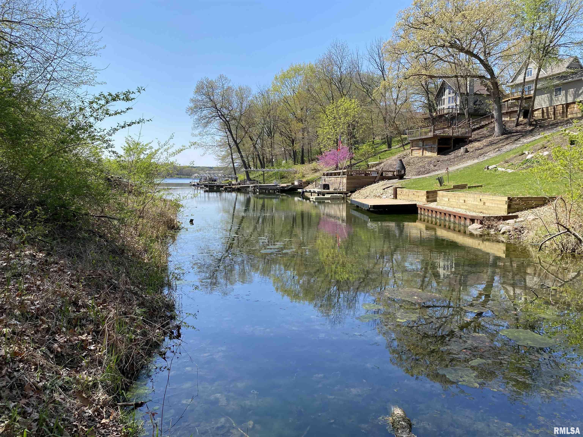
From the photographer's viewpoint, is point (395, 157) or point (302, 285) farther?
point (395, 157)

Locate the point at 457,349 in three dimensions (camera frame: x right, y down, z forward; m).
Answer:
(2.45, 1.93, 5.59)

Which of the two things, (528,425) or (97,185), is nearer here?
(528,425)

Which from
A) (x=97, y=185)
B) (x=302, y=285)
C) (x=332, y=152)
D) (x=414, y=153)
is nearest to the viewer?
(x=97, y=185)

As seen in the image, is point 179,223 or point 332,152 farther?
point 332,152

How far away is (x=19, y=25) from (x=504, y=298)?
1063 centimetres

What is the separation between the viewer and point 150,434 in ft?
13.1

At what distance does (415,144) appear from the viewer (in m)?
38.4

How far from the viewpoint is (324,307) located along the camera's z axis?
7746mm

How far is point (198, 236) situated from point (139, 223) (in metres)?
4.36

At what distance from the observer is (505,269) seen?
9867 millimetres

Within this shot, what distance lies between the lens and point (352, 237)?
1565 centimetres

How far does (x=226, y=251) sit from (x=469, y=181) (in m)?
16.7

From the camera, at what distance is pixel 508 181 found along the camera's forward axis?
19.8 metres

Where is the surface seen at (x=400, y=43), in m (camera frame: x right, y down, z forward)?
(8.71, -13.95, 30.12)

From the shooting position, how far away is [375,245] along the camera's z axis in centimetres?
1373

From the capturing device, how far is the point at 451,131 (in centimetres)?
3403

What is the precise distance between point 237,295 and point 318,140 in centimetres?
4375

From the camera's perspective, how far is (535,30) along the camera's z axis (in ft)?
93.0

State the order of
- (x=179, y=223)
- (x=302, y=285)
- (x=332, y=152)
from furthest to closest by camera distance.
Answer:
(x=332, y=152) > (x=179, y=223) > (x=302, y=285)

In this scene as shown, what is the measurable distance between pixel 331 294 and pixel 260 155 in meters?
60.6

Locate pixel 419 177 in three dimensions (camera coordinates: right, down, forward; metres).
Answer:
(10.45, -3.32, 30.86)

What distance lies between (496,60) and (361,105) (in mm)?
23043
